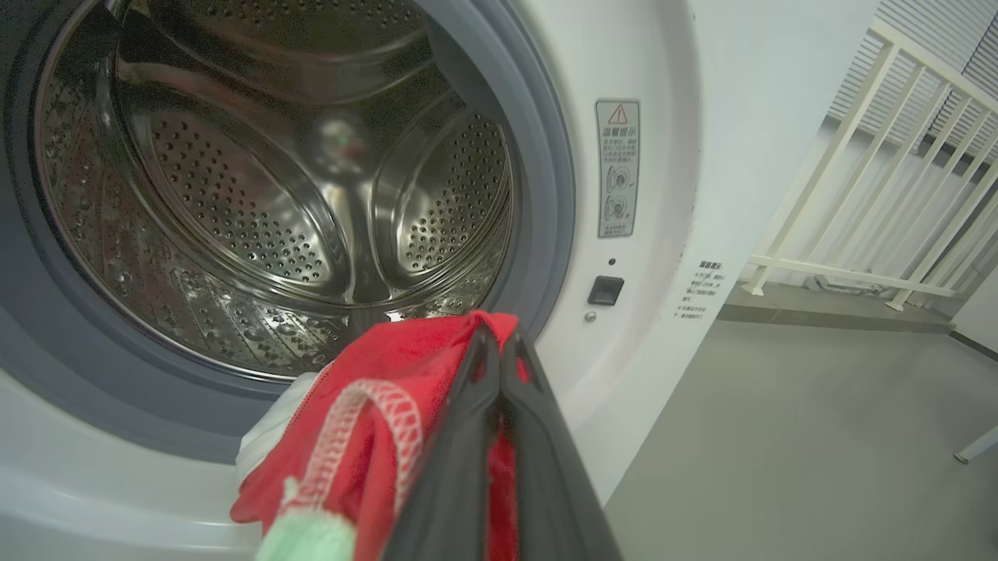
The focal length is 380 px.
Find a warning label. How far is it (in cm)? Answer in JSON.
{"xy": [618, 114], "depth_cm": 20.6}
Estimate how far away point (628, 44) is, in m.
0.187
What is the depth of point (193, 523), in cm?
26.9
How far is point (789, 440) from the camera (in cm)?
84.8
